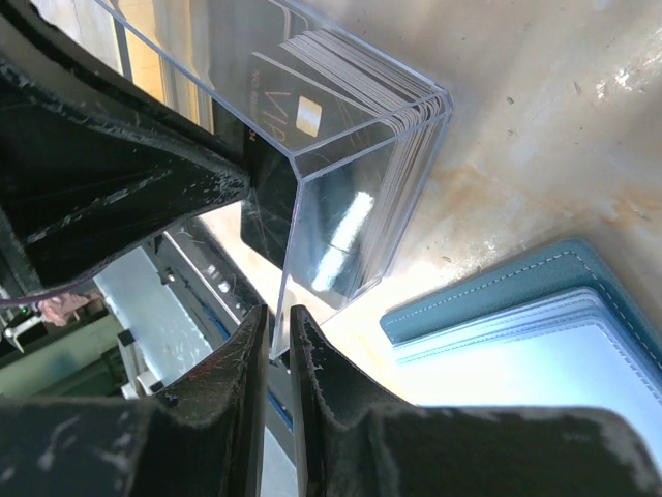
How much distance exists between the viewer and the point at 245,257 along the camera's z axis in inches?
11.74

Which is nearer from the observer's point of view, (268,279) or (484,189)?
(484,189)

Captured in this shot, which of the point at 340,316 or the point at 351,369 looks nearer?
the point at 351,369

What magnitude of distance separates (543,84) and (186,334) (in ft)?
1.40

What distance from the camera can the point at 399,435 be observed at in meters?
0.03

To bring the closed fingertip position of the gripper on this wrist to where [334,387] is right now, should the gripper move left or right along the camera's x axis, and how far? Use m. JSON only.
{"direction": "right", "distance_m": 0.018}

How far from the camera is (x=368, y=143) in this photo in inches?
4.59

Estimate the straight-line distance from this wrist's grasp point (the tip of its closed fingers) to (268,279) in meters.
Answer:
0.14

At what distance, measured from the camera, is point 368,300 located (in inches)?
8.43

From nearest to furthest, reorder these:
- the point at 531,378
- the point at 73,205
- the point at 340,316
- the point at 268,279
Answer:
the point at 73,205 < the point at 531,378 < the point at 340,316 < the point at 268,279

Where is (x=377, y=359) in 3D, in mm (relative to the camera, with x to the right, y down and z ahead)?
(23, 57, 231)

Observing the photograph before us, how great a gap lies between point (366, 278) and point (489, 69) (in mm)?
87

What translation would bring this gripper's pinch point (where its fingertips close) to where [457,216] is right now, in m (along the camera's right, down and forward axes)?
(0.060, -0.032, 0.007)

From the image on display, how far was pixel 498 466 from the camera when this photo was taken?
0.03 m

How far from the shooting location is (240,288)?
1.068 feet

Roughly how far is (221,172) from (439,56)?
0.08 metres

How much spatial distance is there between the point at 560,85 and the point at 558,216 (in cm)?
3.5

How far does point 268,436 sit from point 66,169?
1.180 feet

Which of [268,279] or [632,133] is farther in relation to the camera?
[268,279]

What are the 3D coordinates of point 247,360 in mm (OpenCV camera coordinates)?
(-18, 24, 95)

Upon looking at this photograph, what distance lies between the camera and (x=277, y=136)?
0.11 metres

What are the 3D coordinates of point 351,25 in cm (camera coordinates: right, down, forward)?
(0.6, -7.5, 15.1)

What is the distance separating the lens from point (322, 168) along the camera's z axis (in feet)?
0.35

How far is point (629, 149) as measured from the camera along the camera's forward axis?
4.32 inches

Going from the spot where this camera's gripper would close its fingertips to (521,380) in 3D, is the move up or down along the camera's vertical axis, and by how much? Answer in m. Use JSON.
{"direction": "down", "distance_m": 0.021}

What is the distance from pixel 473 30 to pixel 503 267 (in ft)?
0.23

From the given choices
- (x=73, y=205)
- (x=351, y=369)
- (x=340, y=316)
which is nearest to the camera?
(x=351, y=369)
